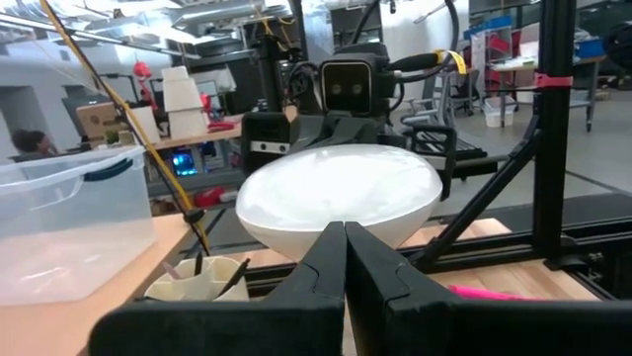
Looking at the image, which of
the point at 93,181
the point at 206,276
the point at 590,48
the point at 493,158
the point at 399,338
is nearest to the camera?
the point at 399,338

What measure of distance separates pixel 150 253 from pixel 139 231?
0.06 m

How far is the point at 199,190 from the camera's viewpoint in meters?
2.08

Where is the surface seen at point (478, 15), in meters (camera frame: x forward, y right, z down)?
(4.921, 2.487, -2.557)

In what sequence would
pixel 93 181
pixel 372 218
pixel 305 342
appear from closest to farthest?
pixel 305 342
pixel 372 218
pixel 93 181

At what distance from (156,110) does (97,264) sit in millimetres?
1587

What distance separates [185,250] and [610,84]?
20.247ft

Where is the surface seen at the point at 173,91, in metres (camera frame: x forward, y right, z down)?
(1.927, -0.882, -0.535)

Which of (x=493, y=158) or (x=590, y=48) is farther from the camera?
(x=590, y=48)

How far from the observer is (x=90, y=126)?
6.880ft

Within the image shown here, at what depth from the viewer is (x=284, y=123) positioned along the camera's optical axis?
0.29 m

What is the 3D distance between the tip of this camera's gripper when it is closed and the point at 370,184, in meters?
0.04

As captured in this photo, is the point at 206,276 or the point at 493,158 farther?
the point at 493,158

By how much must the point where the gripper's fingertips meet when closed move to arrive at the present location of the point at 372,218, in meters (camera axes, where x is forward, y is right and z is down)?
(0.015, 0.011, -0.004)

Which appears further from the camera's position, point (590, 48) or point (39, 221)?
point (590, 48)

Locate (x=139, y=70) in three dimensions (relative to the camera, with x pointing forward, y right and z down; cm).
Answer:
(230.2, -130.1, -79.2)

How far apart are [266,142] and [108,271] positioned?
641 millimetres

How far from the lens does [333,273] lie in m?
0.07

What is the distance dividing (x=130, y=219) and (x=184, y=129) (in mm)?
1312

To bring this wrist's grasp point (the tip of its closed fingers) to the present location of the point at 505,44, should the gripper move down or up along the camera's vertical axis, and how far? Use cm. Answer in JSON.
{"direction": "up", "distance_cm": 203.7}

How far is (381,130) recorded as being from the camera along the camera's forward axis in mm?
258

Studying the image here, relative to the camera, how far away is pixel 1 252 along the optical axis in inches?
24.45

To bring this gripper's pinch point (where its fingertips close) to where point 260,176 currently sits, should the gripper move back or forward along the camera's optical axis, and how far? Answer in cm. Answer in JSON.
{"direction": "forward", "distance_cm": 5.1}

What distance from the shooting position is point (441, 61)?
0.27 meters

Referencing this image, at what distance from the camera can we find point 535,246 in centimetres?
56.8

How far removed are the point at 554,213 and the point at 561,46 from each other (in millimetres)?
270

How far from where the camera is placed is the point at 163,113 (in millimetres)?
2015
